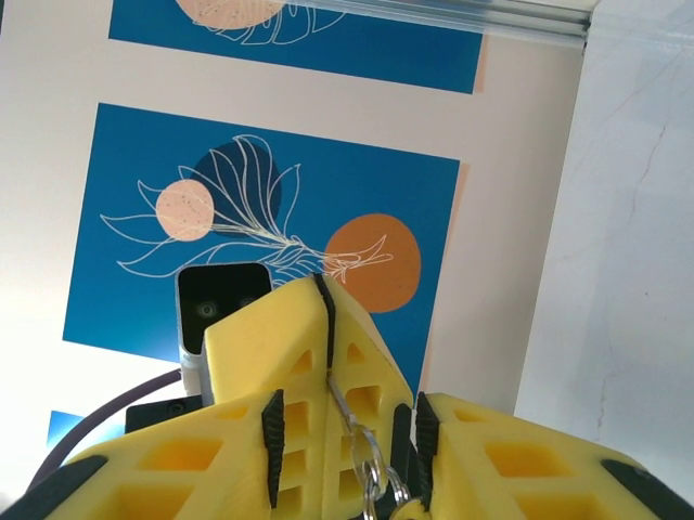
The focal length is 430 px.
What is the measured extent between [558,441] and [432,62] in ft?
2.36

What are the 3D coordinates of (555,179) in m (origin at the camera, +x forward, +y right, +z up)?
(0.673, 0.335, 0.129)

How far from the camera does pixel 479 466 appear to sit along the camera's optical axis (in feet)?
0.21

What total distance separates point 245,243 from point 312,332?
63.2 centimetres

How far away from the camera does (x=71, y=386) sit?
730mm

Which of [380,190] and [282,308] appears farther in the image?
[380,190]

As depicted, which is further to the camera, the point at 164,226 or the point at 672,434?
the point at 164,226

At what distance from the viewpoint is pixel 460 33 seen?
68.4 cm

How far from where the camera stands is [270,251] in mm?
704

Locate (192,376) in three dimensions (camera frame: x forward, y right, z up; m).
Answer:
(0.174, -0.062, -0.048)

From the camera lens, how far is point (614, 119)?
0.48 m

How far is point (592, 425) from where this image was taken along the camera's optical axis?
420mm

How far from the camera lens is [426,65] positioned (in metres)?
0.69

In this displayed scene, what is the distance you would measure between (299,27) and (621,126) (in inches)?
19.81

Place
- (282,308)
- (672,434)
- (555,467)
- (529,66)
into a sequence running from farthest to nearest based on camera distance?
(529,66)
(672,434)
(282,308)
(555,467)

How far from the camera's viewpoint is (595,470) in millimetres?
61

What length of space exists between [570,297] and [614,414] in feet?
0.52

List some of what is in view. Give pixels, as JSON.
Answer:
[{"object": "thin ring", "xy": [375, 490]}]
